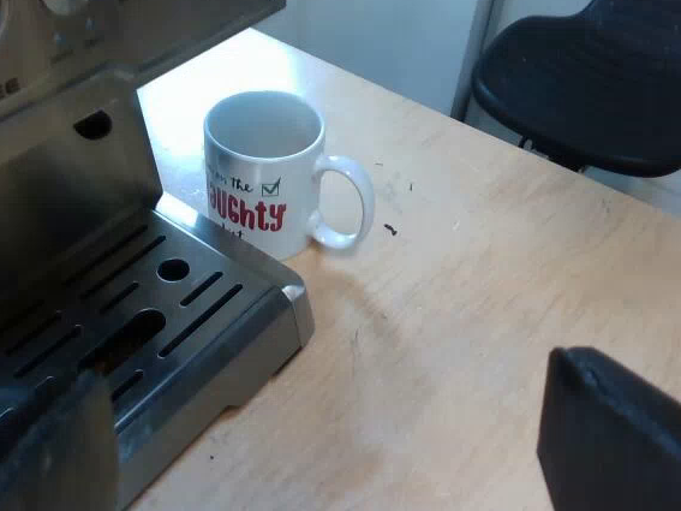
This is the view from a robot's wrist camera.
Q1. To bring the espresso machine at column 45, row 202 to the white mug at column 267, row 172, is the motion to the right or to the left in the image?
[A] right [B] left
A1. A

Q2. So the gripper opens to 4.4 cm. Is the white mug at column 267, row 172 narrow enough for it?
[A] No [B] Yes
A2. A

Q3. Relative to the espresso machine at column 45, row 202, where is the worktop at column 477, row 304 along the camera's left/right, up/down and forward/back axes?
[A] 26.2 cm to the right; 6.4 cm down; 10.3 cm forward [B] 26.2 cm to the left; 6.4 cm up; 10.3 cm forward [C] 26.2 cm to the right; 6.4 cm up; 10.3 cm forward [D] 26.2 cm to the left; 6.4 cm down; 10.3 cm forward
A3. A

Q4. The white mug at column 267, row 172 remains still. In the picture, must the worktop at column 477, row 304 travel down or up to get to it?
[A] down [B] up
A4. B

